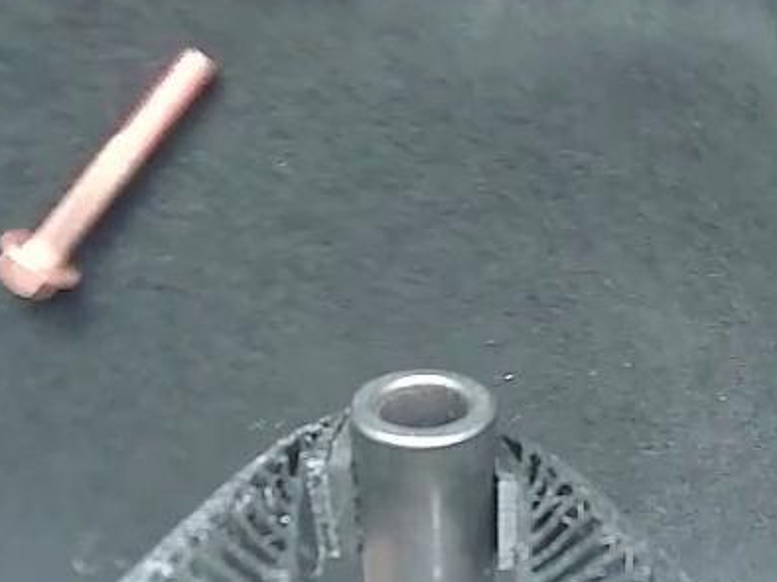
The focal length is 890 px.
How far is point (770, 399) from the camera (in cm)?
23.4
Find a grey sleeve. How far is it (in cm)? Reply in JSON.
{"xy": [426, 511], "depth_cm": 12.1}
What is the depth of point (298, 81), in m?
0.226
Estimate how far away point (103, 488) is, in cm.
24.8
